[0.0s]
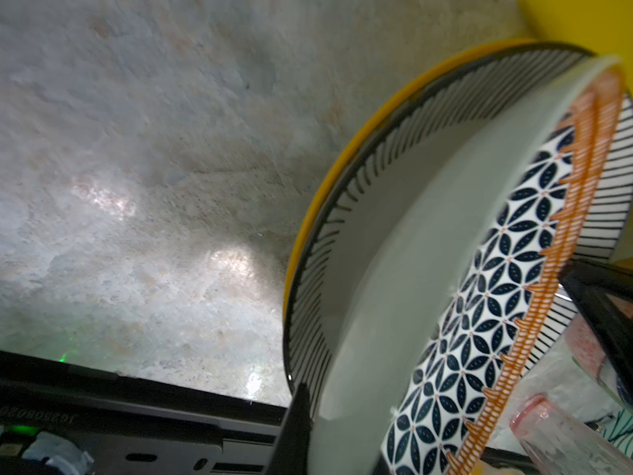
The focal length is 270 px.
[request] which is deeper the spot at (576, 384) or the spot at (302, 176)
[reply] the spot at (576, 384)
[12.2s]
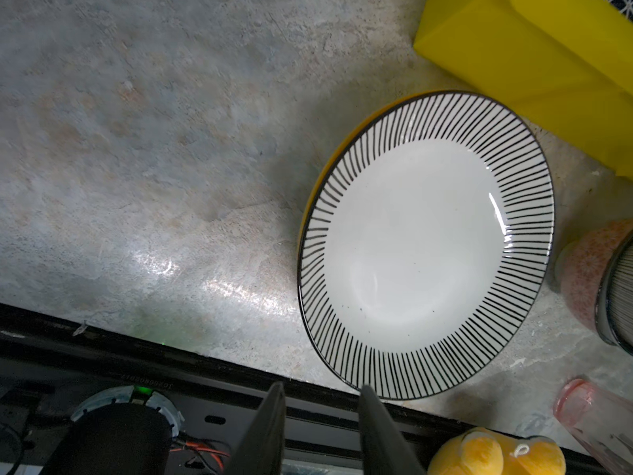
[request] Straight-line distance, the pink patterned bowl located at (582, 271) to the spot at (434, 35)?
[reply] 22.8 cm
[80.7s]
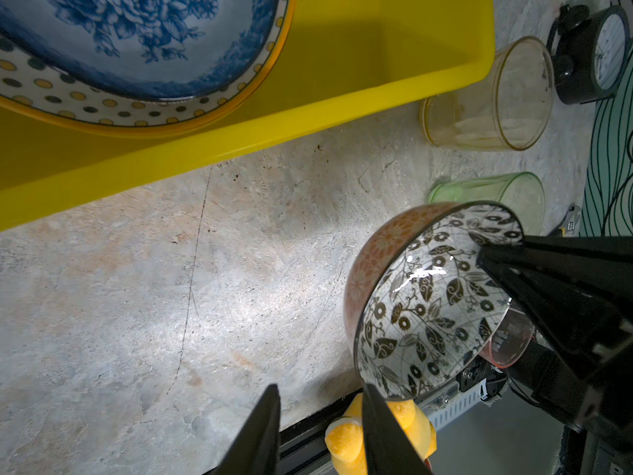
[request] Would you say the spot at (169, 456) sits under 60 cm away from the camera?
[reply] yep
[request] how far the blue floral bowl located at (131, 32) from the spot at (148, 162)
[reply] 6.5 cm
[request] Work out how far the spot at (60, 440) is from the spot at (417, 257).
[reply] 29.9 cm
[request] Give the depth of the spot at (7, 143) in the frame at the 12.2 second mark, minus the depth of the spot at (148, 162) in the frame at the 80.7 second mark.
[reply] 3.1 cm
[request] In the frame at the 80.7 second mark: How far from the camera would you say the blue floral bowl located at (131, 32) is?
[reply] 13.1 cm
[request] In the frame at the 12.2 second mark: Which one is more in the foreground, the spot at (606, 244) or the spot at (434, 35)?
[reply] the spot at (434, 35)
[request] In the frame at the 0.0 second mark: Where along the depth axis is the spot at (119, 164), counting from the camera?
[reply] 10.4 cm
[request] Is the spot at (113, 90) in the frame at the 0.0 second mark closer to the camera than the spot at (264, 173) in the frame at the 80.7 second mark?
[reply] yep
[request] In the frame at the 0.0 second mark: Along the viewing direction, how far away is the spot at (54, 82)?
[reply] 9.0 cm
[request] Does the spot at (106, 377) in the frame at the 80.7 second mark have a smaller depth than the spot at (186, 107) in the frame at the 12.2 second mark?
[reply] nope
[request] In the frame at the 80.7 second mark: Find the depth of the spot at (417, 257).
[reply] 18.9 cm
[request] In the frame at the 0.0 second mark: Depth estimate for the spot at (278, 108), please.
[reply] 11.5 cm
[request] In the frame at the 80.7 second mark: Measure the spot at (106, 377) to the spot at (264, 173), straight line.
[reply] 19.6 cm
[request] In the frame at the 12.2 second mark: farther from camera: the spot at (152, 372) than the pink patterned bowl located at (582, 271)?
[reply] nope
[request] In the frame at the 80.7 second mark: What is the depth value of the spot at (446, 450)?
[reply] 42.5 cm
